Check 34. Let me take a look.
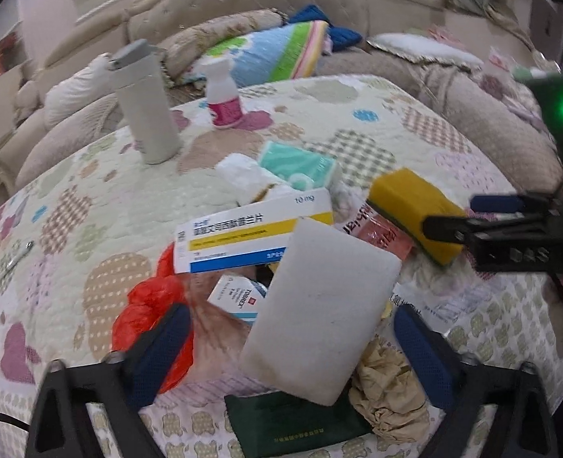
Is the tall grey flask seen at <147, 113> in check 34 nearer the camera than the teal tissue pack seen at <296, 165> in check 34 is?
nope
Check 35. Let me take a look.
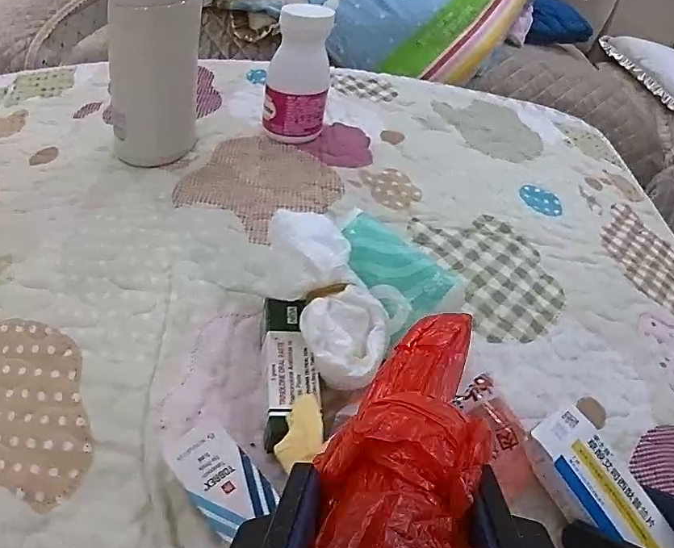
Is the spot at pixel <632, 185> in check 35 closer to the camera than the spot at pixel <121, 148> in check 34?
nope
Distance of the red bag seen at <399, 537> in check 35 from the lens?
9.2 centimetres
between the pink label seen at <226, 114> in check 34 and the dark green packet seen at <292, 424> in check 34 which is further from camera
the pink label
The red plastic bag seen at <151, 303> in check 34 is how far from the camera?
14.3 centimetres
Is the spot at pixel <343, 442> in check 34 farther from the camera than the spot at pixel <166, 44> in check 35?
nope
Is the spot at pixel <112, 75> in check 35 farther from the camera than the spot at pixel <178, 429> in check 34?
yep
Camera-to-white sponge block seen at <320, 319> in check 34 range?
10.8 centimetres
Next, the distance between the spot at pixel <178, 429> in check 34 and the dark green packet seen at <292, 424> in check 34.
8.5 centimetres
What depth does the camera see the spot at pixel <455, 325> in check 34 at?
15.3 centimetres
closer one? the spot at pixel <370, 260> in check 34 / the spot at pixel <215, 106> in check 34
the spot at pixel <370, 260> in check 34
